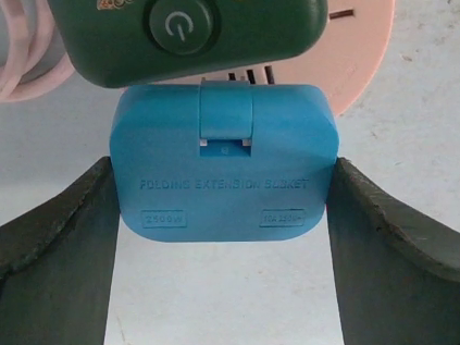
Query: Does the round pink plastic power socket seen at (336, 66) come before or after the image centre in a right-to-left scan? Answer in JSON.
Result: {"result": "before"}
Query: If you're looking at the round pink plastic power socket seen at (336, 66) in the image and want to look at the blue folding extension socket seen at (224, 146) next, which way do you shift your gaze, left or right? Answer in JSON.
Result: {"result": "left"}
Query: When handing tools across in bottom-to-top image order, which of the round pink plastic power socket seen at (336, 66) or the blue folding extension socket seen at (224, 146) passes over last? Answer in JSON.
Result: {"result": "the round pink plastic power socket"}
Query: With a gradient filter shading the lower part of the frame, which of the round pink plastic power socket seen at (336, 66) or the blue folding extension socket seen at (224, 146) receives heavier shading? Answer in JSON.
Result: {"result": "the blue folding extension socket"}
